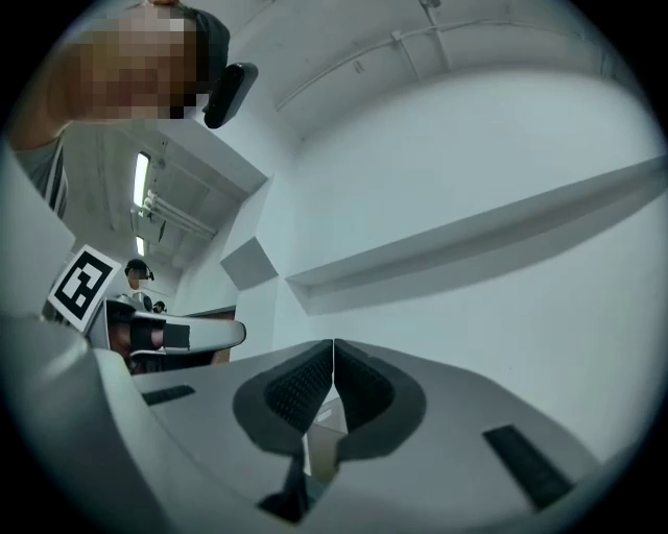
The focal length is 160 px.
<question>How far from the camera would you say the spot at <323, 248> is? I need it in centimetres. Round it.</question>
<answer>Around 60 cm</answer>
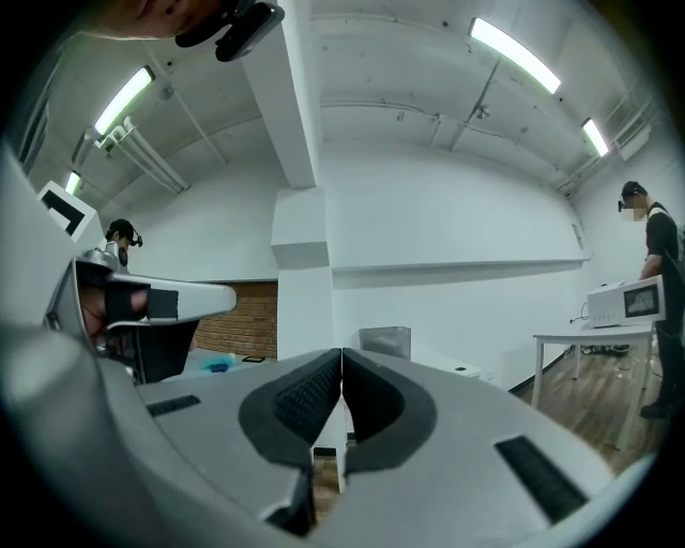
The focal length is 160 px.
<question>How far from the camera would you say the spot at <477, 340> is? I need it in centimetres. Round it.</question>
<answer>Around 115 cm</answer>
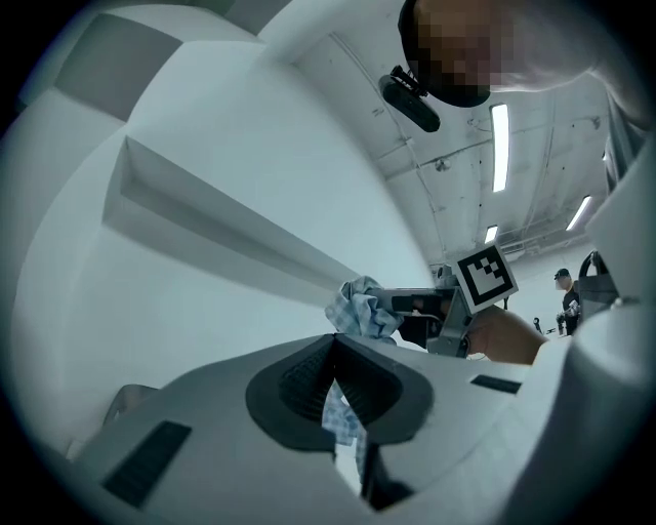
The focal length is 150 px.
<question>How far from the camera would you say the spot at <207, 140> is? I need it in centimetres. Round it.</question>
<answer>Around 26 cm</answer>
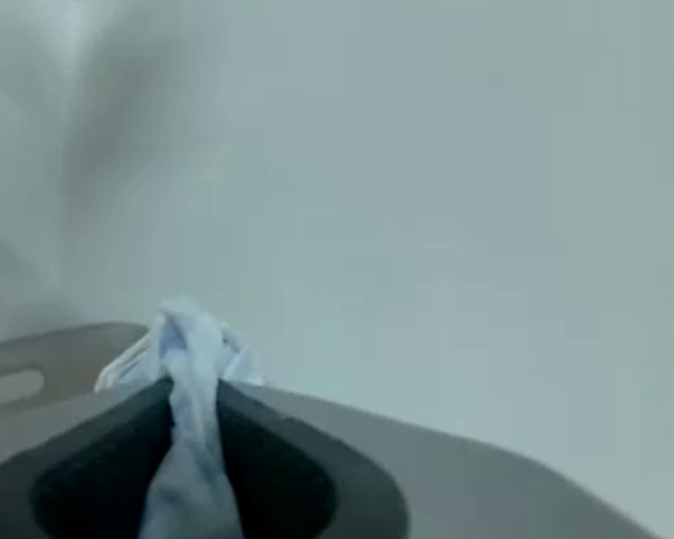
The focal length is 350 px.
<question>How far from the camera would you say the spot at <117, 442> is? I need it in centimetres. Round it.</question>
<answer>Around 7 cm</answer>
